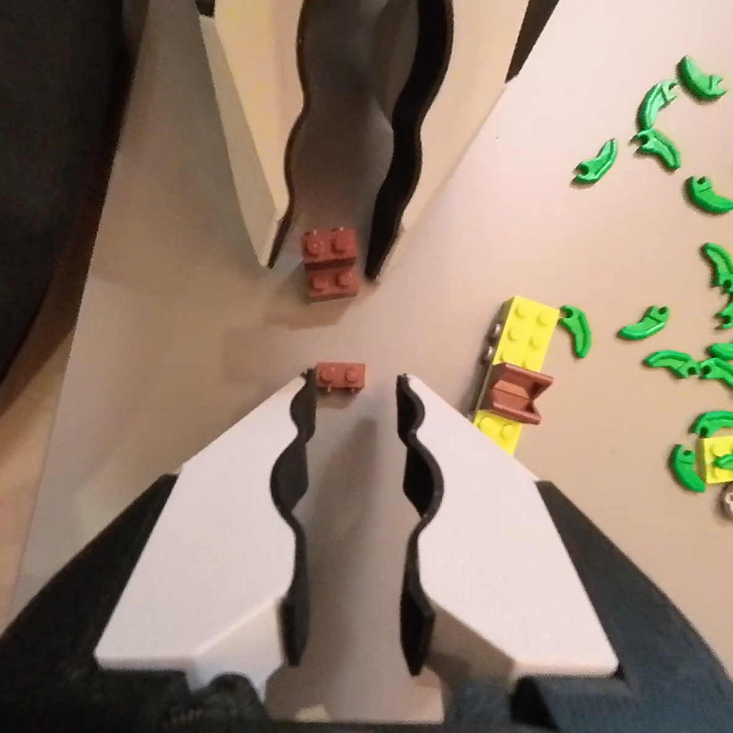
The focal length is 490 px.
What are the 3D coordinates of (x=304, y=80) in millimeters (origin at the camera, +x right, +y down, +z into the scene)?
(-15, -65, 124)

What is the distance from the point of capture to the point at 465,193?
0.18 m

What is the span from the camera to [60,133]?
0.492ft

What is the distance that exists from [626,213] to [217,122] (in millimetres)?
145

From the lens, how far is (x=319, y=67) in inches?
7.08

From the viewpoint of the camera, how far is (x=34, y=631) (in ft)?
0.20

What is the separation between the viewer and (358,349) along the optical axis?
17.3 cm

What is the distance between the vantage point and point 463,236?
179 millimetres

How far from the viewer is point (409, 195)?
14.7cm

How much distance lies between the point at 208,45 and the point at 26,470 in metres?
0.16

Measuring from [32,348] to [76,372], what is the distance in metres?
0.03

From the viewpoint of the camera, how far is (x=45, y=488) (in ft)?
0.52

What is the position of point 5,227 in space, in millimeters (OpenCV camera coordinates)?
(-102, -38, 143)

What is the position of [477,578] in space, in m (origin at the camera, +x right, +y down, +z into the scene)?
(0.017, 0.032, 0.071)

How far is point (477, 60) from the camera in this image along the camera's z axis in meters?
0.13
